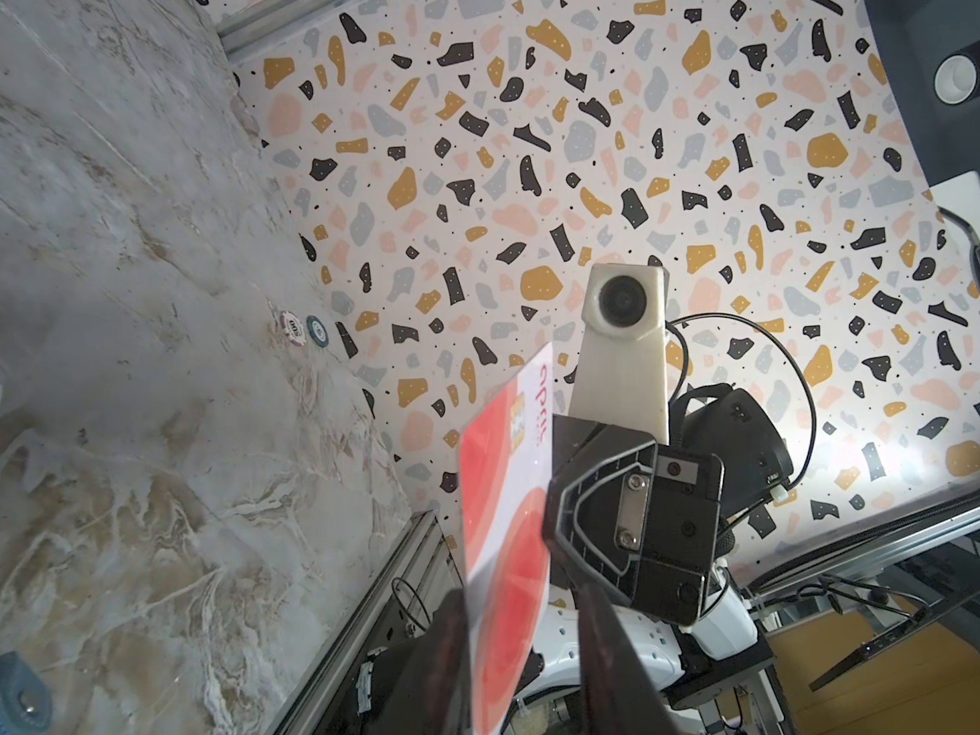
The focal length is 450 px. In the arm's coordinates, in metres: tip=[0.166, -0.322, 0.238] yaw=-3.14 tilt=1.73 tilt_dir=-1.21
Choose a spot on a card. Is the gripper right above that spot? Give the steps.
Card: at (509, 529)
Going straight down, the gripper lands: left of the picture
Gap right in the picture: about -0.014 m (measured parallel to the ground, though from here the point appears right of the landing spot)
Gap up in the picture: about 0.010 m
Picture right, in the arm's axes = (cos(yaw), sin(yaw)) = (cos(-3.14), sin(-3.14)) = (-1.000, -0.002)
Picture up, in the arm's axes = (-sin(yaw), cos(yaw)) = (0.002, -1.000)
Move = gap right * picture right + gap up * picture up = -0.014 * (-1.000, -0.002) + 0.010 * (0.002, -1.000) = (0.014, -0.010) m
New position = tip + move = (0.166, -0.322) + (0.014, -0.010) = (0.180, -0.332) m
Distance to move = sqrt(0.014^2 + (-0.010)^2) = 0.017 m
Lined up (within 0.02 m)? 0.017 < 0.02, so yes
